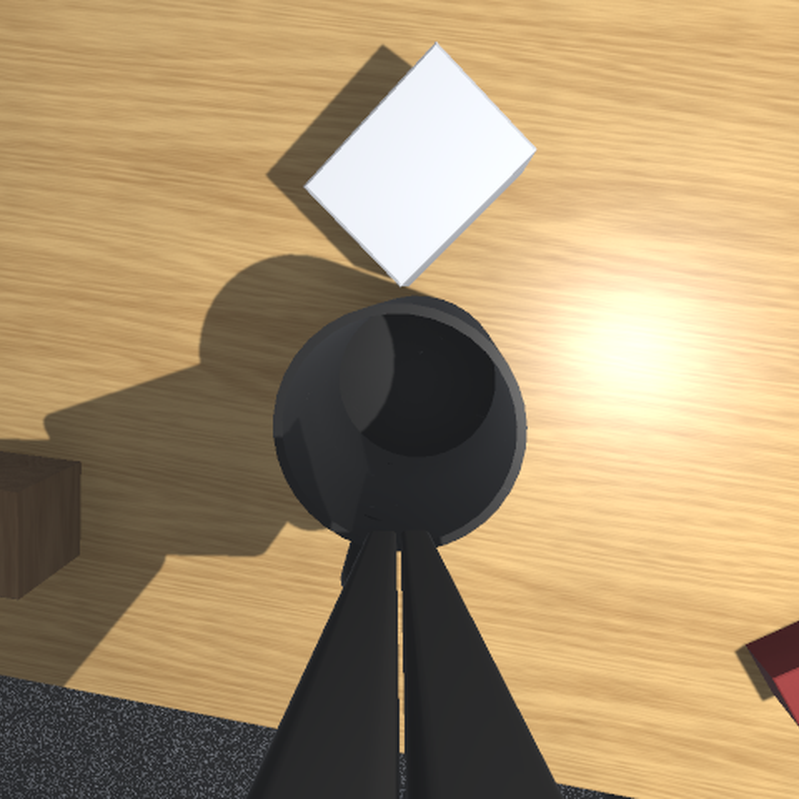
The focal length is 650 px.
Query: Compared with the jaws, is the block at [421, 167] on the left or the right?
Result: Pretty sure it's right.
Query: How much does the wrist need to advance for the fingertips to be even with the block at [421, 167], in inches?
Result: Around 5.7in forward.
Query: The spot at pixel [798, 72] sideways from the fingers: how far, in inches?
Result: 6.5in to the right to line up with the spot at pixel [798, 72].
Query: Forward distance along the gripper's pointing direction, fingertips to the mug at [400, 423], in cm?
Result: Looks like 13.7cm.
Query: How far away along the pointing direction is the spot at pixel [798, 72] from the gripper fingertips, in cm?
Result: I'd say 20.0cm.
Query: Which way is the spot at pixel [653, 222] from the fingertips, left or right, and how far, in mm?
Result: 113mm to the right or so.
